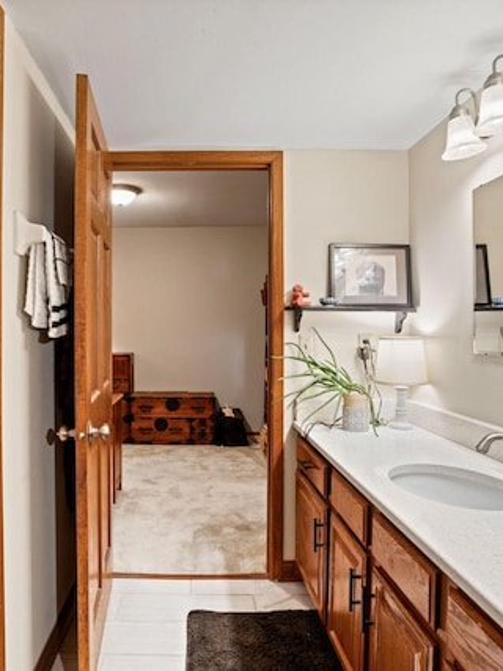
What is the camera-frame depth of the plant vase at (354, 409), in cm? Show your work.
Edge pixels: (356, 392), (356, 432)
True size across the line of sight ~ 18.0 cm
Apparent size = 432 - 392 = 40 px
Focal length ~ 440 px
Depth = focal length * true size / apparent size = 440 * 18.0 / 40 = 198.0 cm
